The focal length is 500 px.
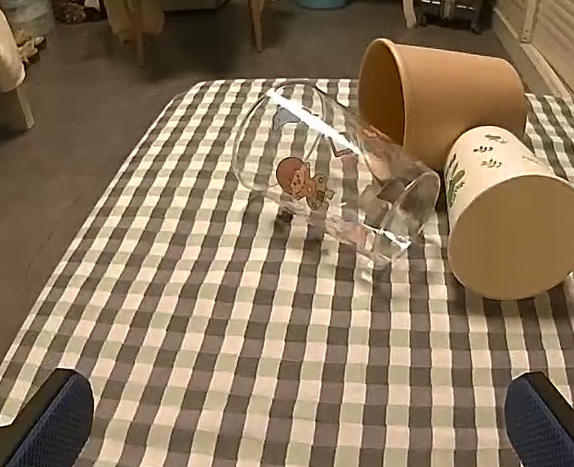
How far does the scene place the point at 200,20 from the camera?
7.165 ft

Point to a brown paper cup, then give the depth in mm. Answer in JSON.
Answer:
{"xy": [440, 94], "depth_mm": 270}

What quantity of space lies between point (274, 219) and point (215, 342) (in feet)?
0.297

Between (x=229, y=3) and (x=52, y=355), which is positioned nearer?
(x=52, y=355)

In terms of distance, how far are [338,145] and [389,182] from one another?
0.031 meters

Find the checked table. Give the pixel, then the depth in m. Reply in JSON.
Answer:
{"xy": [277, 392], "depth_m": 0.205}

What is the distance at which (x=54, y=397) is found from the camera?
0.295 feet

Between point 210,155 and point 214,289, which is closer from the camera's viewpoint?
point 214,289

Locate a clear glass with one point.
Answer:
(342, 184)

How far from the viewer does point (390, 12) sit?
2.237 metres

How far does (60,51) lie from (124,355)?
2244 millimetres

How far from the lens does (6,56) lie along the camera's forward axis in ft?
4.045

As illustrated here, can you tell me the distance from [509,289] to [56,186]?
4.050 ft

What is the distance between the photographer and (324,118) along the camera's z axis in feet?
0.844

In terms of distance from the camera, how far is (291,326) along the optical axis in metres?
0.232

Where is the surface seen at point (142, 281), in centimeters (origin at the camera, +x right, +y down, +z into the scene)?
(-7.6, 2.5, 25.8)

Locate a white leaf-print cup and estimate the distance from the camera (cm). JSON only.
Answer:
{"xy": [513, 221], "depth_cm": 21.1}

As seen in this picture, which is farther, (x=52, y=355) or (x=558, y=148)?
(x=558, y=148)

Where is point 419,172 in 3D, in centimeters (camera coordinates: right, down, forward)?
(6.6, -3.0, 24.4)

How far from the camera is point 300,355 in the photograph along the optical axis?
0.219 m

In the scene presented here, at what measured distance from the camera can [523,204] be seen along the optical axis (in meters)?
0.206
